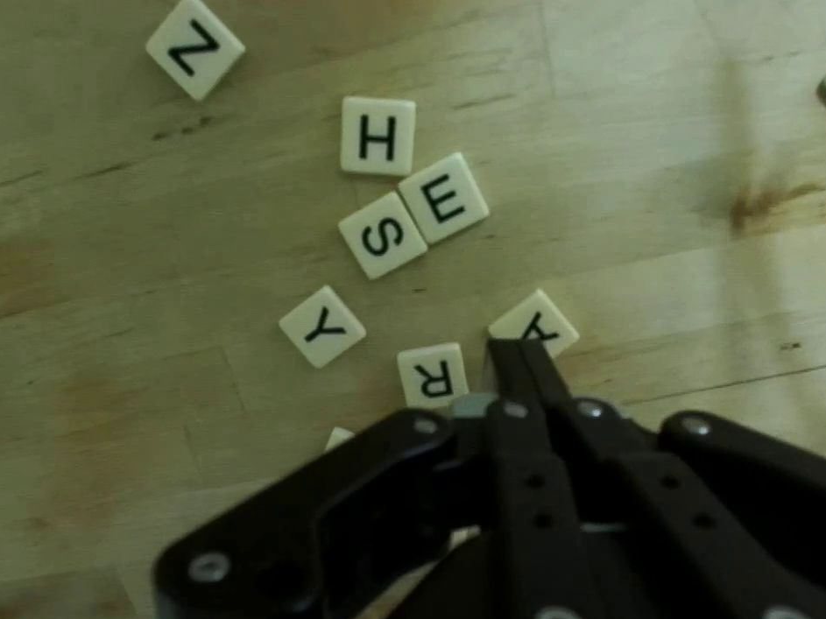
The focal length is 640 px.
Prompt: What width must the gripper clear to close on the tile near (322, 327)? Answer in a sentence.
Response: To grasp the tile near (322, 327), the gripper must open about 1.9 cm.

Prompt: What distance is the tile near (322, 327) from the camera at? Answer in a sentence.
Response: The distance between the lens and the tile near (322, 327) is 18.5 cm.

